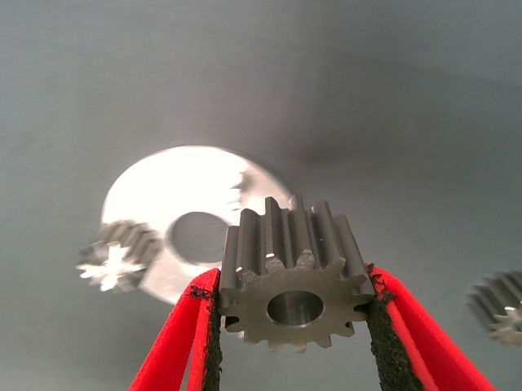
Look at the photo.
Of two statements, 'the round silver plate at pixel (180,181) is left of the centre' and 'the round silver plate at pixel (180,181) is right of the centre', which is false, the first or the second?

The second.

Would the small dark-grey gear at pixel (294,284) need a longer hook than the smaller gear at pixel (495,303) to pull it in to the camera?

No.

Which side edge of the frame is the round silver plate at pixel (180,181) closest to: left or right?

Left.

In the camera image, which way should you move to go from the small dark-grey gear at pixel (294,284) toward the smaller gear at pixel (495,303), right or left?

Right.

